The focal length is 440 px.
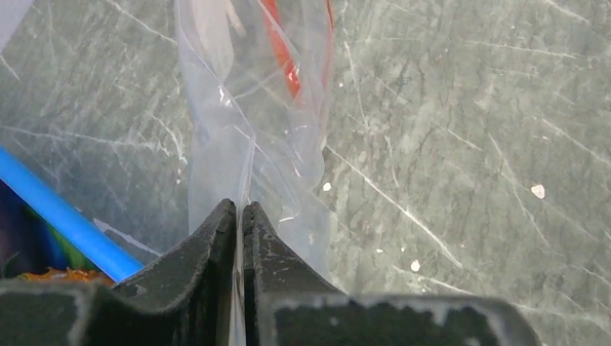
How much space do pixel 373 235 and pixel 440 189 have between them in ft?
0.211

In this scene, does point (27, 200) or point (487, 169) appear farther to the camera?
point (487, 169)

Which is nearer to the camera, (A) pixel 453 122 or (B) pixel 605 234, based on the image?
(B) pixel 605 234

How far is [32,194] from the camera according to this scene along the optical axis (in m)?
0.299

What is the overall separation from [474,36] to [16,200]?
462 mm

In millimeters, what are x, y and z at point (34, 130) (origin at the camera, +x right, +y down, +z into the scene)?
(-318, -49, 485)

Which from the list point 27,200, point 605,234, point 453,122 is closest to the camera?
point 27,200

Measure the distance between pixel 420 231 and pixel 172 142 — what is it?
0.816 feet

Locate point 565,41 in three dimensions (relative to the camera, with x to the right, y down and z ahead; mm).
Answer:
(211, -108, 380)

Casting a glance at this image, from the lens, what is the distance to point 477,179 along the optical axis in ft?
1.188

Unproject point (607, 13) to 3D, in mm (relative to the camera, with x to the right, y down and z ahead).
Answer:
(243, -129, 379)

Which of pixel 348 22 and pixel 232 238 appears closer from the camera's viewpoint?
pixel 232 238

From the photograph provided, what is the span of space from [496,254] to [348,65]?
20.3 centimetres

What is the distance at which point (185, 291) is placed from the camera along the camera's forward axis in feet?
0.240

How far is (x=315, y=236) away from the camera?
1.232 feet

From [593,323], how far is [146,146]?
397 millimetres

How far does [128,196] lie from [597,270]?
0.392 m

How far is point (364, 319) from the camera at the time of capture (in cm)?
3.4

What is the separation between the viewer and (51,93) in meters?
0.496

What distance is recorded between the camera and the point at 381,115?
39.6 centimetres

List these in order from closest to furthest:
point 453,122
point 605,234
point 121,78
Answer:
point 605,234, point 453,122, point 121,78

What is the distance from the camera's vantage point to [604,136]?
352mm

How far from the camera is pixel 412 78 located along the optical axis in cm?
39.9
